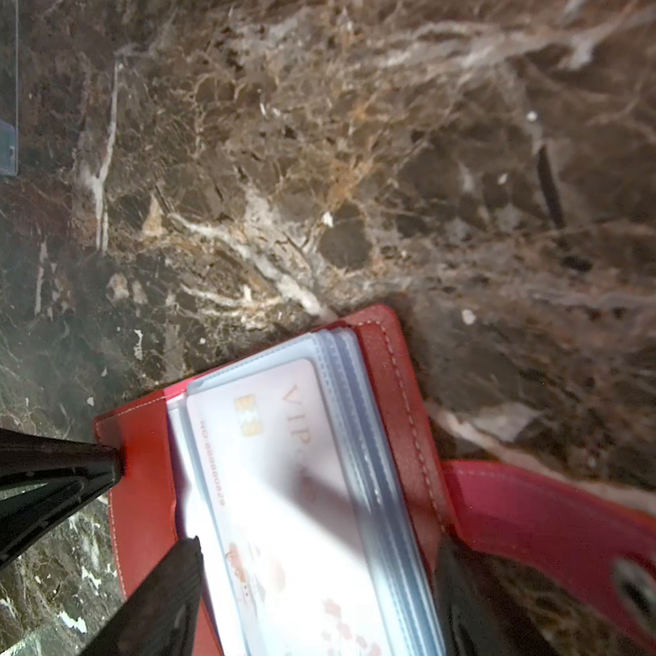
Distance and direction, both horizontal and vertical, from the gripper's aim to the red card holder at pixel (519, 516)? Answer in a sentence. Jog 4.8 cm right and 1.4 cm up.
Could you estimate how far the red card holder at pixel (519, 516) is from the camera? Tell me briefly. 8.9 cm from the camera.
